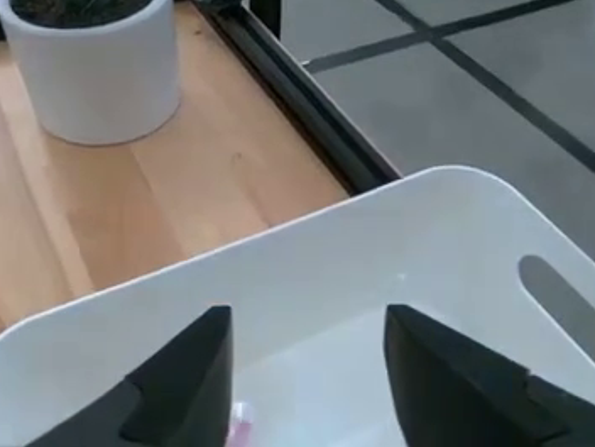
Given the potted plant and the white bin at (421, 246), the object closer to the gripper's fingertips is the white bin.
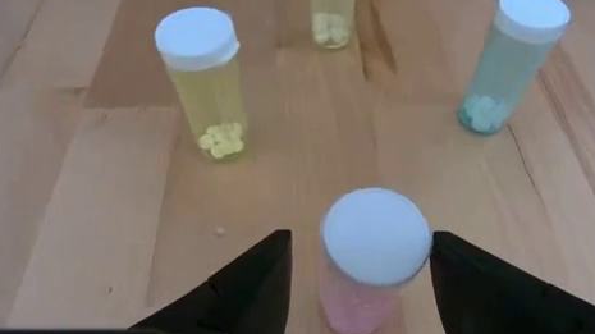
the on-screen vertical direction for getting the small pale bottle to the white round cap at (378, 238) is down
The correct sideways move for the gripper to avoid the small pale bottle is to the left.
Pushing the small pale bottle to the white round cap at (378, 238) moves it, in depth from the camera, closer
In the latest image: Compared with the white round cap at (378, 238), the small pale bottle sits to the right in the photo.
